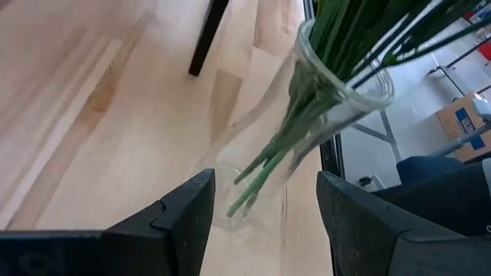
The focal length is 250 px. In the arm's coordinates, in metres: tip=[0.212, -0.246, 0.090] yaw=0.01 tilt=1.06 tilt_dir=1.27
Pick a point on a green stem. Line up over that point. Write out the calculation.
Green stem: at (238, 203)
Spot straight below the gripper: (199, 235)
Gap right in the picture: about 0.027 m
Gap up in the picture: about 0.026 m
Picture right, in the arm's axes = (cos(yaw), sin(yaw)) = (cos(0.01), sin(0.01)) = (1.000, 0.010)
Picture up, in the arm's axes = (-sin(yaw), cos(yaw)) = (-0.010, 1.000)
Move = gap right * picture right + gap up * picture up = 0.027 * (1.000, 0.010) + 0.026 * (-0.010, 1.000) = (0.027, 0.026) m
Target = tip + move = (0.212, -0.246) + (0.027, 0.026) = (0.239, -0.220) m
Distance to move = sqrt(0.027^2 + 0.026^2) = 0.037 m
Lined up already (within 0.02 m)? 0.037 >= 0.02, so no
